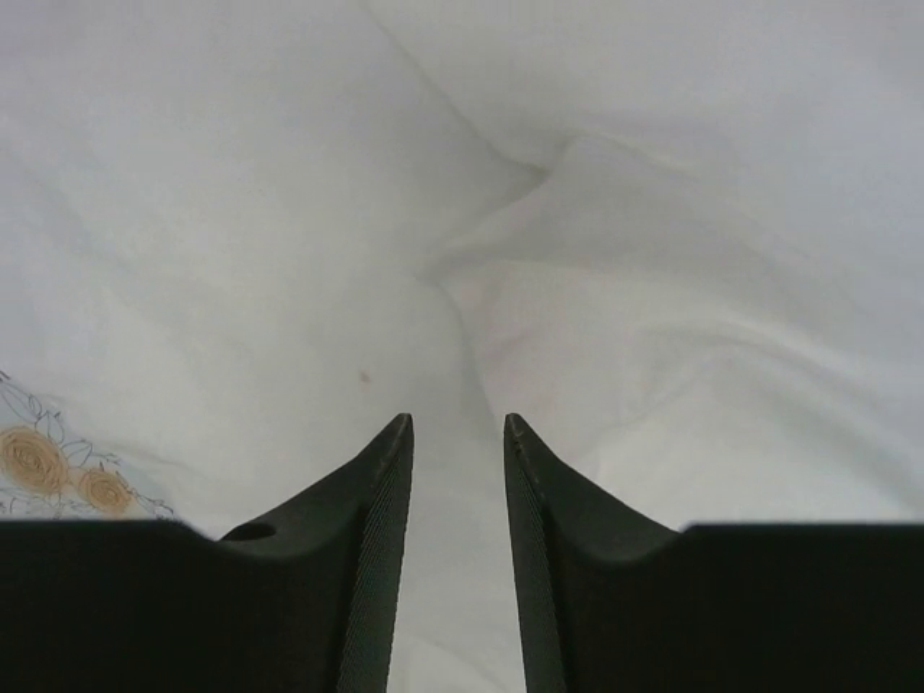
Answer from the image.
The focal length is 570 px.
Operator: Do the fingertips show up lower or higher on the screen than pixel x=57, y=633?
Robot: Higher.
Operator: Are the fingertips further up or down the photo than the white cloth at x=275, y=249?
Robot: Down.
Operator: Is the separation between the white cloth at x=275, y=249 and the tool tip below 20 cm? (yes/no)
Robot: Yes.
